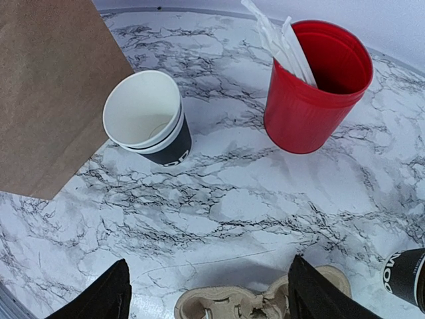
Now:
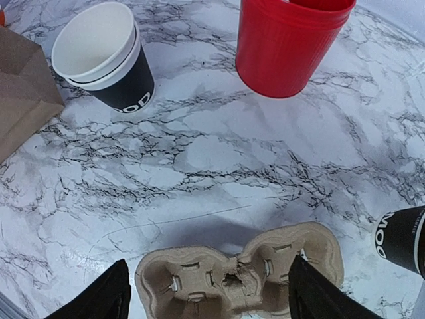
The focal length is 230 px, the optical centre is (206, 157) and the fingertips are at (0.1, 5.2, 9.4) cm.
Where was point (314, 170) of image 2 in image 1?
[331, 218]
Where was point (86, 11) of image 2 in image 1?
[133, 77]
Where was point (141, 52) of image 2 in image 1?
[184, 120]
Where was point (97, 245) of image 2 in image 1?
[137, 281]
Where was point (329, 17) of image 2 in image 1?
[347, 98]
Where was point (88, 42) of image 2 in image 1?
[137, 110]
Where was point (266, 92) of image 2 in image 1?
[291, 149]
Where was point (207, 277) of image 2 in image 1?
[235, 310]
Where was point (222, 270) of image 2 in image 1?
[250, 305]
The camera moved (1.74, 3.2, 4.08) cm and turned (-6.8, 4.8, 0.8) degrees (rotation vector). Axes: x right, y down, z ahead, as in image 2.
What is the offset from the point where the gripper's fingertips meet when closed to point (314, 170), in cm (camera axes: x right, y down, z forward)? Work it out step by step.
Same point in image 1: (331, 218)
Lens distortion: too large to triangulate
Depth ≈ 26.0 cm
Right of the camera ≈ 13.2 cm
Down from the camera ≈ 1.6 cm
From the fingertips = (right, down, depth) − fingertips = (13.2, 1.6, 26.0) − (0.1, 5.2, 9.4) = (13.1, -3.6, 16.6) cm
Would closing now pinch that exact spot? no
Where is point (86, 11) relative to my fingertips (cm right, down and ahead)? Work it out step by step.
Same point in image 1: (133, 77)
Lens distortion: too large to triangulate
Depth ≈ 17.7 cm
Right of the camera ≈ -12.1 cm
Down from the camera ≈ -14.7 cm
From the fingertips = (right, down, depth) − fingertips = (-12.1, -14.7, 17.7) − (0.1, 5.2, 9.4) = (-12.2, -19.9, 8.3) cm
Would closing now pinch that exact spot? no
